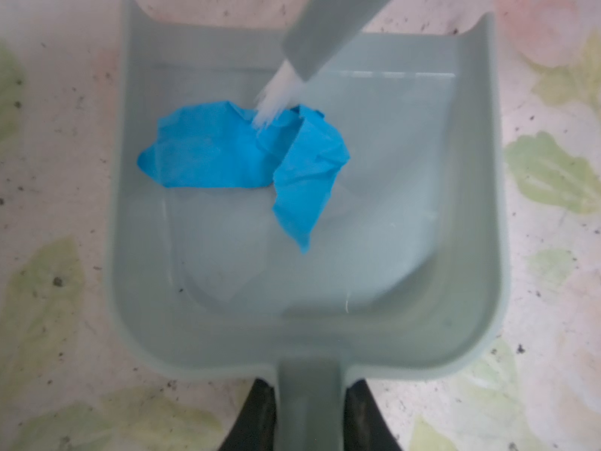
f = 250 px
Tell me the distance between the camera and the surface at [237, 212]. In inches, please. 3.8 inches
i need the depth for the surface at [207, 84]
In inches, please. 3.8 inches
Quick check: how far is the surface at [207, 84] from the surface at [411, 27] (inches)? 3.3 inches
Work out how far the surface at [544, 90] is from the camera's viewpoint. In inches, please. 4.0 inches
